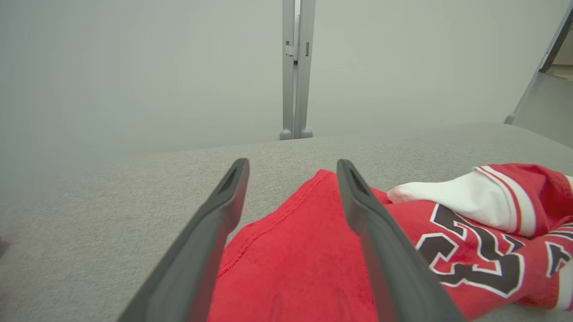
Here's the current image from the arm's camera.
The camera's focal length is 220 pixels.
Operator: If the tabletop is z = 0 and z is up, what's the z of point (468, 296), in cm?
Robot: 3.8 cm
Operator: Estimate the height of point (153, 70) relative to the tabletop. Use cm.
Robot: 8.3 cm
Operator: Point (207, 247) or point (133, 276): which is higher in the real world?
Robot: point (207, 247)
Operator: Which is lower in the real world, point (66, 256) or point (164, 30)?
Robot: point (66, 256)
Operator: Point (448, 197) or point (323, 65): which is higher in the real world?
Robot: point (323, 65)
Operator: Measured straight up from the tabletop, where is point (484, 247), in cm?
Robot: 3.4 cm
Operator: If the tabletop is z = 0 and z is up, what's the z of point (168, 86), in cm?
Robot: 4.1 cm
